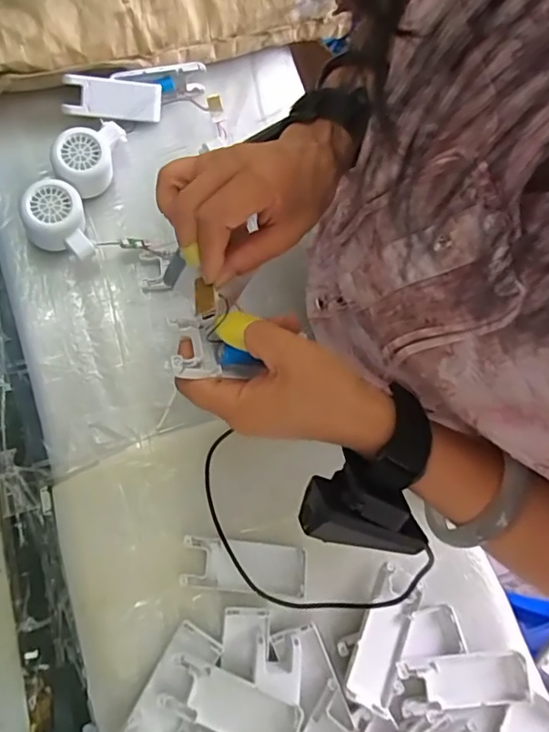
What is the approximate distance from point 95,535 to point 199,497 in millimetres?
93

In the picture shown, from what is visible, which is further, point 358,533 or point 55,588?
point 55,588

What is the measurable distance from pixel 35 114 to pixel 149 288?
23.2 cm

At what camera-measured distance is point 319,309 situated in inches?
18.75

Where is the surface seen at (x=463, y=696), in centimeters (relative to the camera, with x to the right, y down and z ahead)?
(14.5, 25.7, 50.7)

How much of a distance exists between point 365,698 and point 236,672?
102 millimetres

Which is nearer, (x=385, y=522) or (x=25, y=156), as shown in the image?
(x=385, y=522)

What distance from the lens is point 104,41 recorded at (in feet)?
1.593

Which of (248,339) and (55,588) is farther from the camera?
(55,588)

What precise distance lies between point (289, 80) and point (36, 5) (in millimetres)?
315

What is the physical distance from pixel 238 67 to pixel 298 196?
1.194ft

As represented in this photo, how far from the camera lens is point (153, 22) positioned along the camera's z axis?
499mm

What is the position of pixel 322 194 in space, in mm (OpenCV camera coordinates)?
(28, -109, 329)

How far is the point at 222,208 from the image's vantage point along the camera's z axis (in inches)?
11.59

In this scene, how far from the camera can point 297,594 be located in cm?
48.3

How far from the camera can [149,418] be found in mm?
500

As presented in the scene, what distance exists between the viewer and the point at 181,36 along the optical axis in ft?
1.716

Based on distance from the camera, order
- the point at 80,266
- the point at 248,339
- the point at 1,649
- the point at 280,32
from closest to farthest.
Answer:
the point at 248,339
the point at 1,649
the point at 80,266
the point at 280,32

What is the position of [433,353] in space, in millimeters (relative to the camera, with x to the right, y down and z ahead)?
(84, -11, 313)

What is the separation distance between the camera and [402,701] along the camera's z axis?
1.631 ft

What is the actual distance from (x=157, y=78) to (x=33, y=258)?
9.19 inches

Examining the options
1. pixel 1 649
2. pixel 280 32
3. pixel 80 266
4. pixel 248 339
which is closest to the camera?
pixel 248 339

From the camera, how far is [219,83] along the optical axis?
1.873 feet
